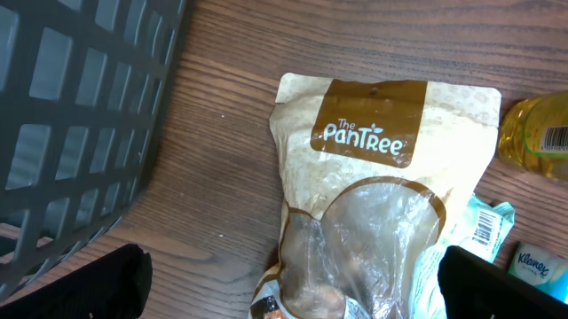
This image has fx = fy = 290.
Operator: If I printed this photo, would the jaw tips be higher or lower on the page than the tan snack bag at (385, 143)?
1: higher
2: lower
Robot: 2
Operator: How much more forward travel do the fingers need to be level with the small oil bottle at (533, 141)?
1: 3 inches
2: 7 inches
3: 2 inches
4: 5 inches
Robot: 4
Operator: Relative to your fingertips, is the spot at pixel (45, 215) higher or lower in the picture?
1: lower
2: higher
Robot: 2
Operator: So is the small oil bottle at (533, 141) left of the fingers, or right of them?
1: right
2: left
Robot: 1
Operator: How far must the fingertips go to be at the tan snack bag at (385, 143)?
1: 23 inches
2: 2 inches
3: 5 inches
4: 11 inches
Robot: 3
